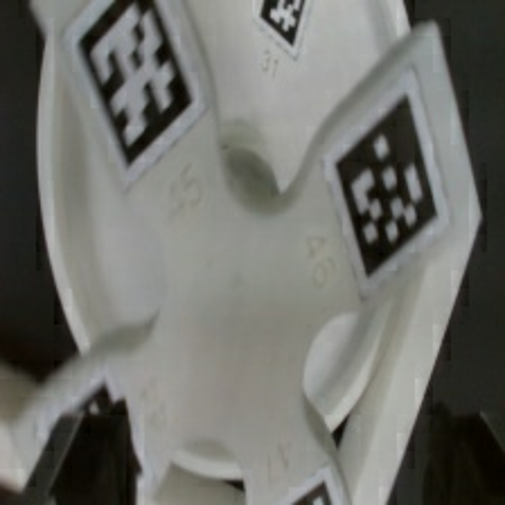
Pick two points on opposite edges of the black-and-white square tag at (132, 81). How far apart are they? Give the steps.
True size ≈ 2.3 cm
Edges: (94, 99), (188, 56)
Apparent size = √((188 − 94)² + (99 − 56)²) = 103 px
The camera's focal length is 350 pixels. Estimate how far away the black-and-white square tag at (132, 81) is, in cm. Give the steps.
Depth = focal length × true size ÷ apparent size = 350 × 2.3 ÷ 103 = 7.8 cm
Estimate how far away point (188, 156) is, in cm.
8.8
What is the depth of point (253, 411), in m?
0.101
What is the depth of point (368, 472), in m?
0.217
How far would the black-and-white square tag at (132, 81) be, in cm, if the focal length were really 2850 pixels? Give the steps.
Depth = focal length × true size ÷ apparent size = 2850 × 2.3 ÷ 103 = 63.6 cm
